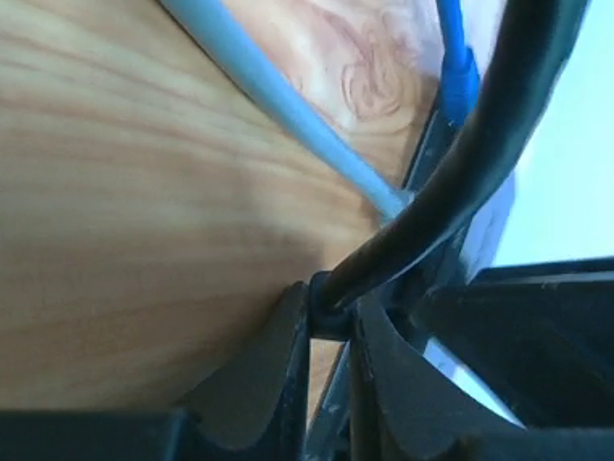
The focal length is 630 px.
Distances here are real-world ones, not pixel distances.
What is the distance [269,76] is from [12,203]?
1.84 inches

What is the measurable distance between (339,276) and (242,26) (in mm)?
49

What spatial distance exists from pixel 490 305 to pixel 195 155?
0.353ft

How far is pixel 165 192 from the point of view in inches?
3.68

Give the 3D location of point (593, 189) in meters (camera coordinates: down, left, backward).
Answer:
(-0.037, -0.256, -0.549)

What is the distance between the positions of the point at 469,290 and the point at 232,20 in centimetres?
11.6

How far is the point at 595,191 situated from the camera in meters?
0.549

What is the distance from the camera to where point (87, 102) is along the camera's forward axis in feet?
0.245

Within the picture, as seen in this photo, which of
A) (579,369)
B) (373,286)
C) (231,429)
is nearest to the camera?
(231,429)

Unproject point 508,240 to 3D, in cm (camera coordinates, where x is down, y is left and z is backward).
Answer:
(1.0, -18.8, -57.9)

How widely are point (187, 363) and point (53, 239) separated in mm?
45

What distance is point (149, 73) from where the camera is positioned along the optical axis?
0.083 metres

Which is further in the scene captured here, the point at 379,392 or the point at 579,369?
the point at 579,369

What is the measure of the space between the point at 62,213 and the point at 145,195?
1.5 cm

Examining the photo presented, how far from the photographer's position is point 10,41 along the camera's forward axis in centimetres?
6.3

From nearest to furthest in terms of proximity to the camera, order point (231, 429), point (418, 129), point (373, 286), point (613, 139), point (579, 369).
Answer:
point (231, 429) → point (373, 286) → point (579, 369) → point (418, 129) → point (613, 139)

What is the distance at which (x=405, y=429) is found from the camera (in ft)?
0.232

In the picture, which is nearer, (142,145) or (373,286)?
(142,145)

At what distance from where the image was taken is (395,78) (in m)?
0.168

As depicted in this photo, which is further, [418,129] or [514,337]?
[418,129]

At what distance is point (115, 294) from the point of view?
9.0cm

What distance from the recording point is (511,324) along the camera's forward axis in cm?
17.0

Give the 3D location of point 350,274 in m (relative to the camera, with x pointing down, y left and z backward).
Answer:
(0.008, -0.008, -0.114)
